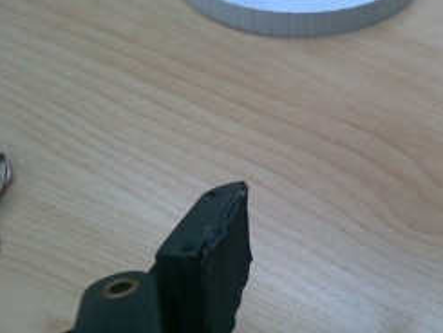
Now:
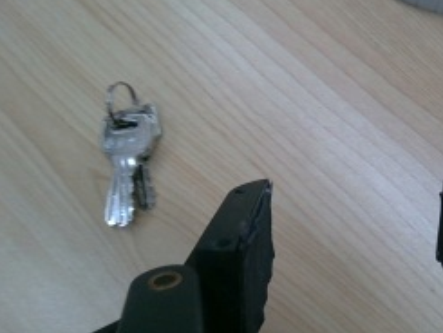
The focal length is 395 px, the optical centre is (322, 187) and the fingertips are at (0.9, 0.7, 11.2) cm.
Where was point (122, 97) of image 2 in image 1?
out of view
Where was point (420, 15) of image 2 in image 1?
[277, 41]
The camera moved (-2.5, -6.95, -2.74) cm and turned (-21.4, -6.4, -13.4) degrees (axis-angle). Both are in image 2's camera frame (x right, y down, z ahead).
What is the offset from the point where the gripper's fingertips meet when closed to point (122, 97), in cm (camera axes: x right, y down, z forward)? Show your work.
In image 1: out of view, so can't triangulate
Depth ≈ 19.7 cm
Right of the camera ≈ -10.1 cm
Down from the camera ≈ -4.6 cm
From the fingertips = (right, down, depth) - fingertips = (-10.1, -4.6, 19.7) - (0.9, 0.7, 11.2) = (-11.0, -5.3, 8.5) cm
Between the fingers? no
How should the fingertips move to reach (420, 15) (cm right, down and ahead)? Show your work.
In image 1: (277, 41)
Lens distortion: small
With the camera's turn undone = (277, 41) rotated by (21.4, 6.4, 13.4) degrees = (380, -166)
Disparity in y = -166 - 15 = -181 px
Pixels from centre = -166 - 187 = -353 px
Depth = (focal length · move down - pixels from centre · move ahead) / disparity = (395 · (-6.95) - (-353) · (-2.74)) / (-181) = (-2745.25 - 967.22) / (-181) = -3712.47 / (-181) = 20.5 cm
Right of the camera = (x - centre x) · depth / focal length = (420 - 322) · 20.5 / 395 = 5.1 cm
Down from the camera = (y - centre y) · depth / focal length = (15 - 187) · 20.5 / 395 = -8.9 cm
From the fingertips = (right, down, depth) - fingertips = (5.1, -8.9, 20.5) - (0.9, 0.7, 11.2) = (4.2, -9.6, 9.3) cm
Between the fingers? no
